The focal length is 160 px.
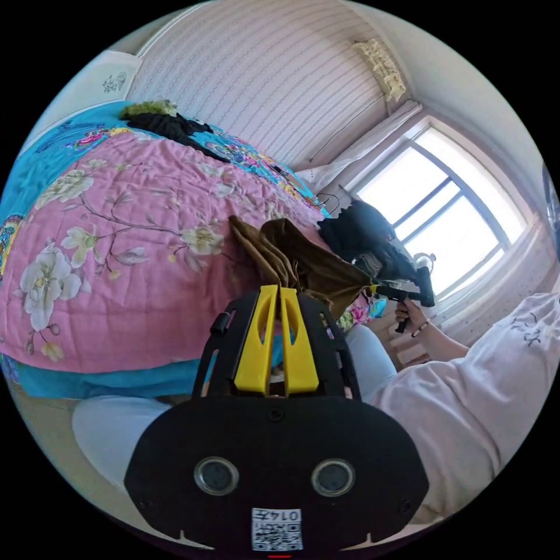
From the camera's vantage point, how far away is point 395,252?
883 mm

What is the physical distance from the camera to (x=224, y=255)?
360mm

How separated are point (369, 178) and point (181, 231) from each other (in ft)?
9.60

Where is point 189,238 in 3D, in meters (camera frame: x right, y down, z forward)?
(-0.202, -0.102, 0.315)

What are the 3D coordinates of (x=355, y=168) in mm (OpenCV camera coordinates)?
(1154, -1862, 2074)

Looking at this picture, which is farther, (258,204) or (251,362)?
(258,204)

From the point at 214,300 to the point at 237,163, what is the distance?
97.7cm

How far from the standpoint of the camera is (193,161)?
1.625 feet

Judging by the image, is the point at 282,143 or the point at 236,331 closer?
the point at 236,331

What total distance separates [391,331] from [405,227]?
1.46m

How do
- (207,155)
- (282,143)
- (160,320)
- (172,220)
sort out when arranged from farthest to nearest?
1. (282,143)
2. (207,155)
3. (172,220)
4. (160,320)

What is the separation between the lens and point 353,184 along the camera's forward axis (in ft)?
7.39

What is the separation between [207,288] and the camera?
291 mm

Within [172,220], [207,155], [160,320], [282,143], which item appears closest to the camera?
[160,320]

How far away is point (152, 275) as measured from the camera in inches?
8.78

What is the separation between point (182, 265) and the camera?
0.27m

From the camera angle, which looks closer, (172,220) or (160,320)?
(160,320)

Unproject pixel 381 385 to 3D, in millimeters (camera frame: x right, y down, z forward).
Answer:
(283, 286, 371)

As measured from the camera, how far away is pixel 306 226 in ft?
3.00

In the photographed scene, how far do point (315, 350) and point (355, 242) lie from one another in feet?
3.22

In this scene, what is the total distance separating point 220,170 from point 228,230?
1.448ft

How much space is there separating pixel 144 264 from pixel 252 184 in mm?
704

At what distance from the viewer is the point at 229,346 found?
7.4 cm
